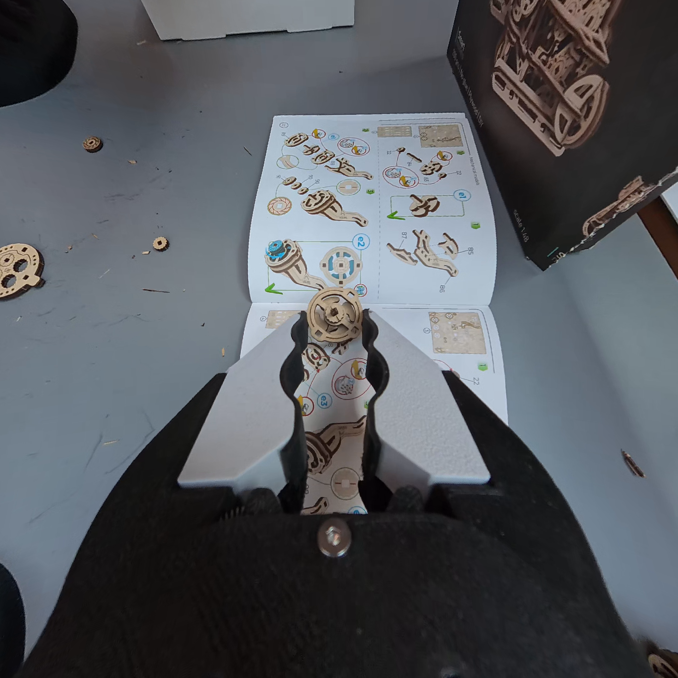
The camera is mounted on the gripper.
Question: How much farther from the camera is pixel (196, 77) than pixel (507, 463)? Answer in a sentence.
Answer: The gap is 16.7 centimetres.

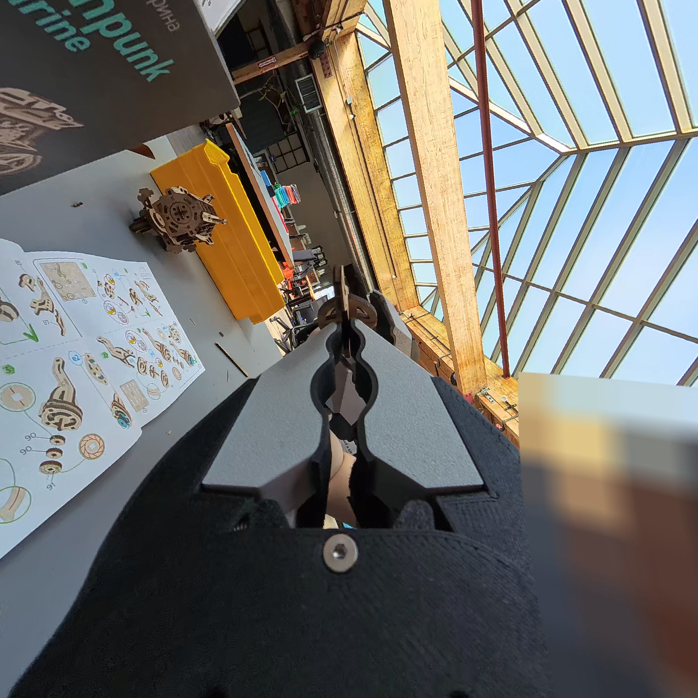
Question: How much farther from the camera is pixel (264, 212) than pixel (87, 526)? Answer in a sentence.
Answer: The gap is 141.6 centimetres.

